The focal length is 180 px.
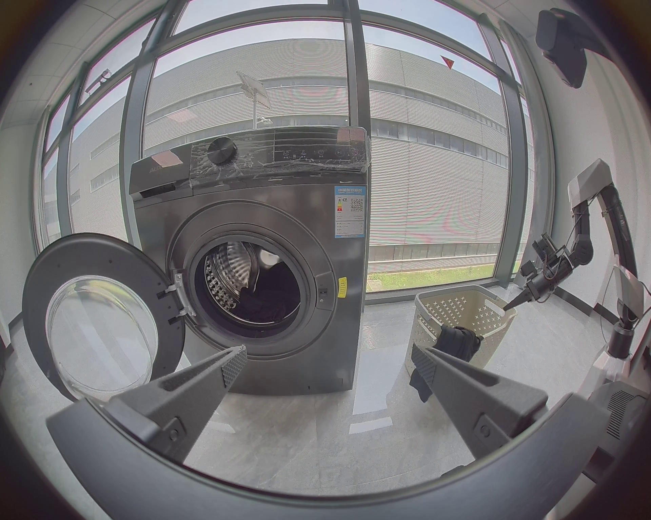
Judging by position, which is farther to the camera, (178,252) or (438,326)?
(438,326)

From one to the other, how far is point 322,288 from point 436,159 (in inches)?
43.94

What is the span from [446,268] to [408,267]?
36.6 centimetres

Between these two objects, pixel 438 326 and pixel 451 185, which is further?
pixel 451 185

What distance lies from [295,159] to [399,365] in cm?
86.2

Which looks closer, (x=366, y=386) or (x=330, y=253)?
(x=330, y=253)

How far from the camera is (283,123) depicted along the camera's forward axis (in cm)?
79.9

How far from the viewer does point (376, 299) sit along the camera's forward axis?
1.146 meters

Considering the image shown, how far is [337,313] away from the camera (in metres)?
0.443

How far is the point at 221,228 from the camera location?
353mm

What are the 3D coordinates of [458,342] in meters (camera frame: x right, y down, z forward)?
(0.360, 0.220, 0.376)

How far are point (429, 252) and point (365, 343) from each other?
776 mm

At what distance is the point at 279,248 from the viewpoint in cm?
37.9

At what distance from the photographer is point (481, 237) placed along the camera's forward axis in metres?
1.139

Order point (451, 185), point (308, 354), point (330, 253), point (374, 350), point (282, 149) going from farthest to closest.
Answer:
point (451, 185) → point (374, 350) → point (308, 354) → point (330, 253) → point (282, 149)

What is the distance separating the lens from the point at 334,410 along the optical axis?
513 mm

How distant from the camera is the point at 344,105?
2.579 feet

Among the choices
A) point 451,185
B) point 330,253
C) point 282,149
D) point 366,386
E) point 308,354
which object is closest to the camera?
point 282,149

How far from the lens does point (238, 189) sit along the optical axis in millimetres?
322

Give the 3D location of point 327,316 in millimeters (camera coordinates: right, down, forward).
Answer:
(6, 145, 445)

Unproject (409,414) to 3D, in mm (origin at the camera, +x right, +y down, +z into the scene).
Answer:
(301, 551, 464)

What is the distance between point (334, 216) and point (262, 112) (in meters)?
0.909

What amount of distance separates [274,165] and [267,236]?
0.148 meters
